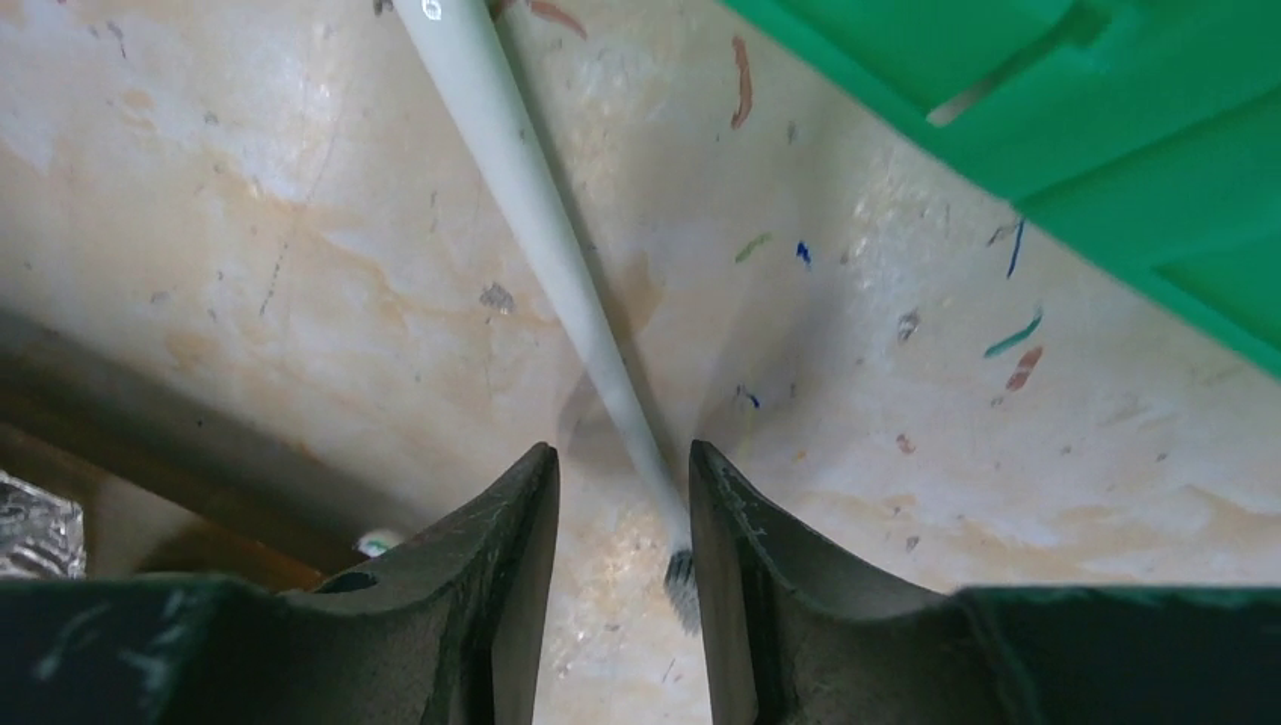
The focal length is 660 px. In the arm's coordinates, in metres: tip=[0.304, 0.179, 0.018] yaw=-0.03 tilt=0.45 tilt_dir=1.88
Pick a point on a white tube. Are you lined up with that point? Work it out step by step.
White tube: at (459, 61)
Where the gripper would land: (627, 446)
Gap right in the picture ~ -0.030 m
Gap up in the picture ~ 0.081 m
Picture right, in the arm's axes = (cos(yaw), sin(yaw)) = (cos(-0.03), sin(-0.03)) = (1.000, -0.030)
Picture up, in the arm's axes = (-sin(yaw), cos(yaw)) = (0.030, 1.000)
Move = gap right * picture right + gap up * picture up = -0.030 * (1.000, -0.030) + 0.081 * (0.030, 1.000) = (-0.028, 0.082) m
New position = tip + move = (0.304, 0.179) + (-0.028, 0.082) = (0.276, 0.261) m
Length of the move = sqrt((-0.028)**2 + 0.082**2) = 0.087 m
Lined up (within 0.02 m)? 0.087 >= 0.02, so no
